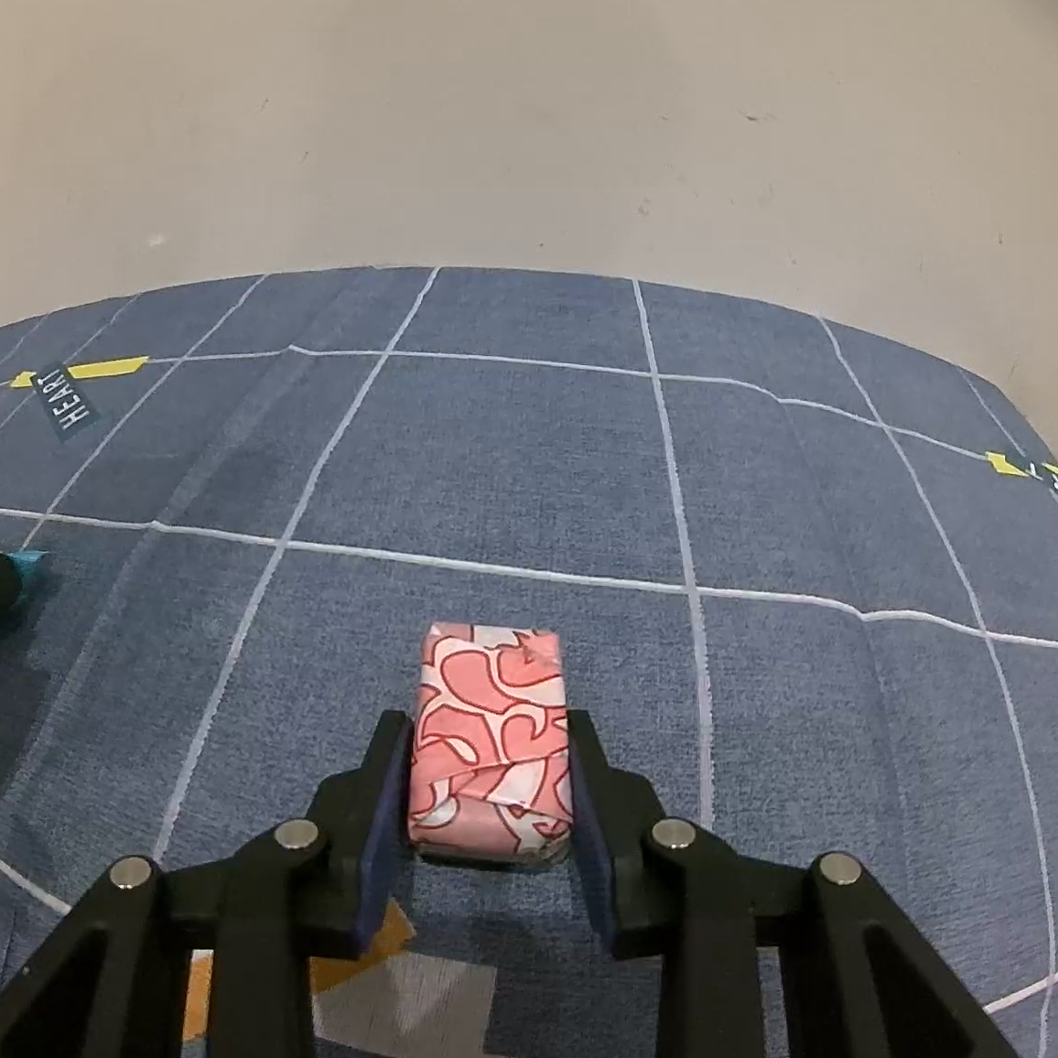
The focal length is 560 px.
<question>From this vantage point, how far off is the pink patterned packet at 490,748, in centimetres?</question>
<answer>10.4 centimetres</answer>
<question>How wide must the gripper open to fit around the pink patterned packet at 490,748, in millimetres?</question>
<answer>30 millimetres</answer>
